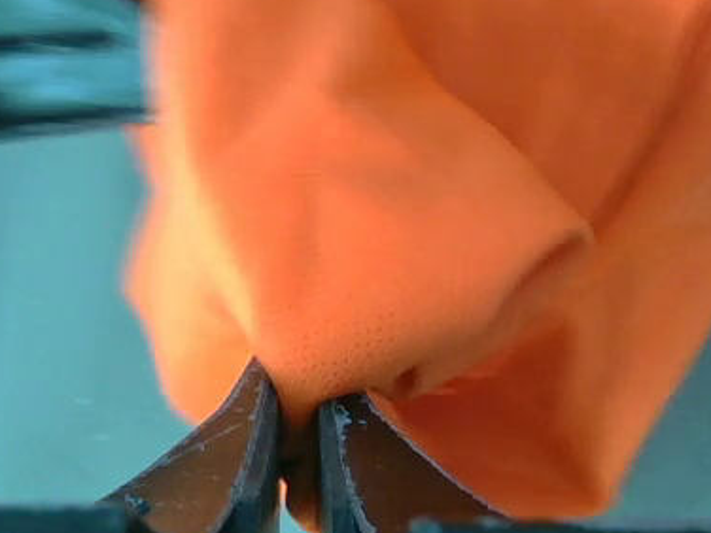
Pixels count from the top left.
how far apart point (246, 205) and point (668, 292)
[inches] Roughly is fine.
5 inches.
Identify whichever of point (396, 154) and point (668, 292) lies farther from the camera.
Point (668, 292).
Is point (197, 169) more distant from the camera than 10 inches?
No.
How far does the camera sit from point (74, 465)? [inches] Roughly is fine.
15 inches.
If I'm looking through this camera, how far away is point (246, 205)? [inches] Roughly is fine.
5 inches.
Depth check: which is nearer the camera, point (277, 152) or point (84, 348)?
Point (277, 152).
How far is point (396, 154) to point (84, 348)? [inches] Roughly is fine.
11 inches.
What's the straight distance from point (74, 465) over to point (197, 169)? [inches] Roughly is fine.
12 inches.
